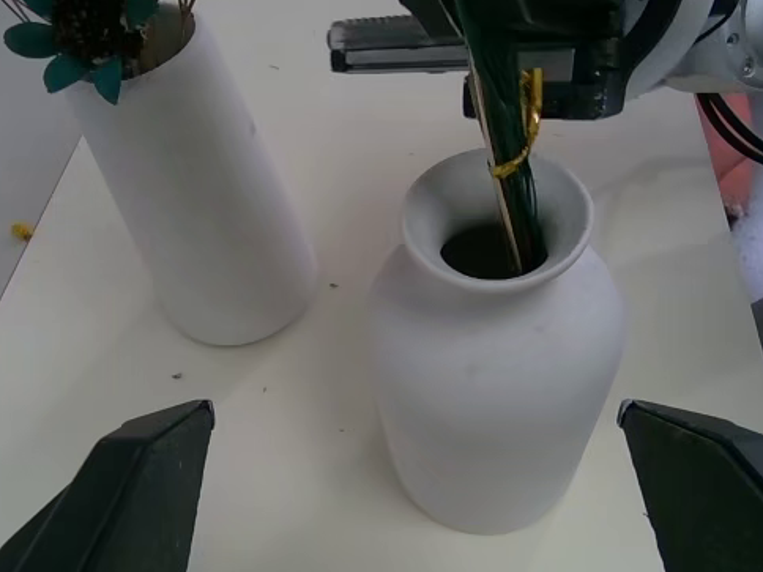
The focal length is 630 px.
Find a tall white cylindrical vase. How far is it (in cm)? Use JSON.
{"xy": [182, 153], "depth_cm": 22.0}
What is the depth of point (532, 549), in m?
0.241
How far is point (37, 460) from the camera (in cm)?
29.8
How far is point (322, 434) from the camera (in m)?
0.280
